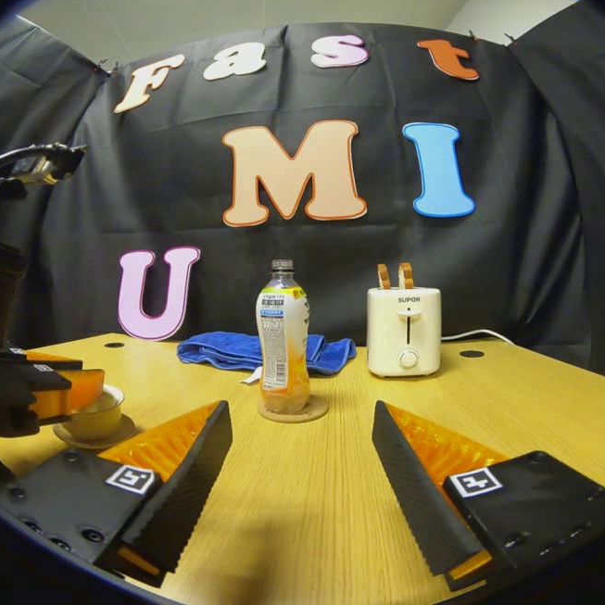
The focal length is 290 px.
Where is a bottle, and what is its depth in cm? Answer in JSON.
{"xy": [283, 305], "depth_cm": 33.8}
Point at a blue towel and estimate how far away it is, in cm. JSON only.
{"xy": [224, 348], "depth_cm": 60.2}
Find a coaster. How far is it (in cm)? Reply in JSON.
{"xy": [315, 407], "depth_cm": 37.6}
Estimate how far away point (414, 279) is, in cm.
70.6
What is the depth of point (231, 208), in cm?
76.9
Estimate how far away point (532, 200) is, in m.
0.614
